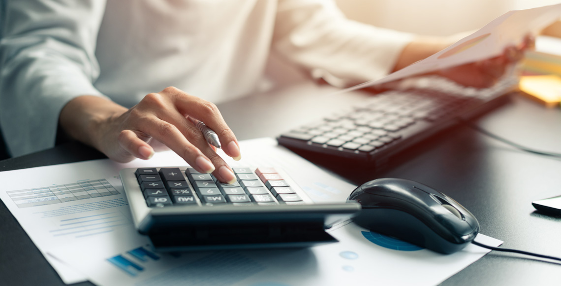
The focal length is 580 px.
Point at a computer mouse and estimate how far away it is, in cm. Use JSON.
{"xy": [415, 214], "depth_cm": 42.6}
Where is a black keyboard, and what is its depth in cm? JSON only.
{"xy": [393, 122], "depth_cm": 65.2}
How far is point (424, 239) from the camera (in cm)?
42.7
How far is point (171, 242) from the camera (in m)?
0.383
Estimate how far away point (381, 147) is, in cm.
58.1
